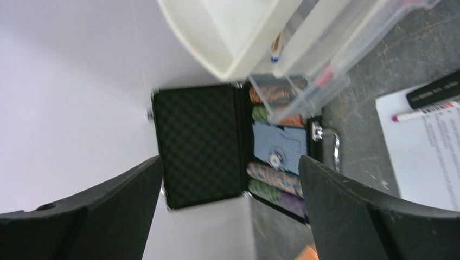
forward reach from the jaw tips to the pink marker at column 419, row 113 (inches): 5.1
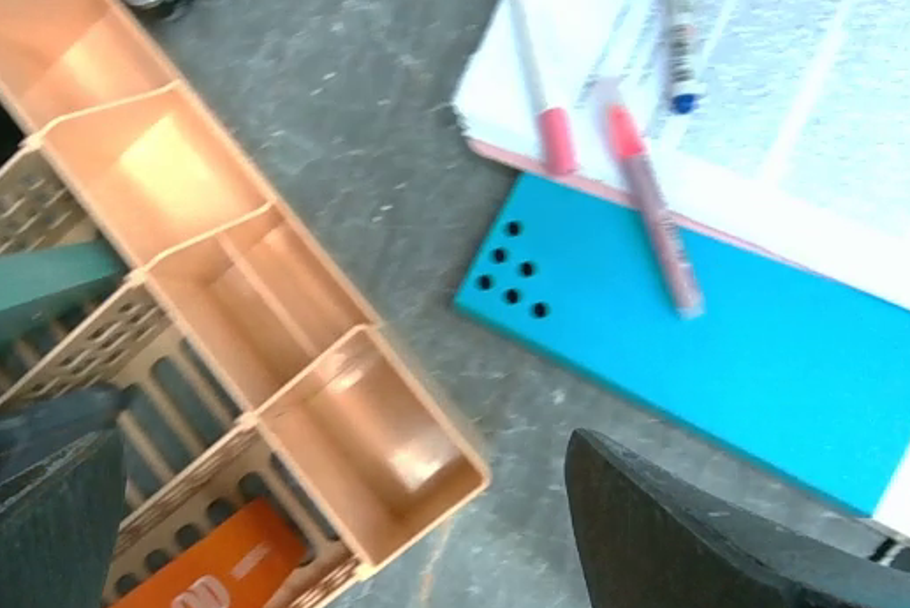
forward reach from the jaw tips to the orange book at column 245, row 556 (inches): 2.6
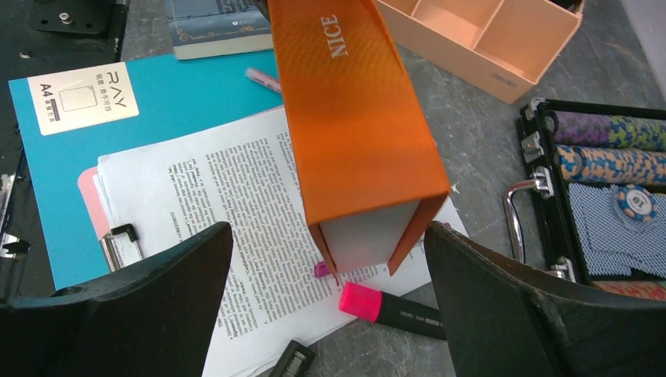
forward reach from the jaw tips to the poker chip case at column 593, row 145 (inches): 7.8
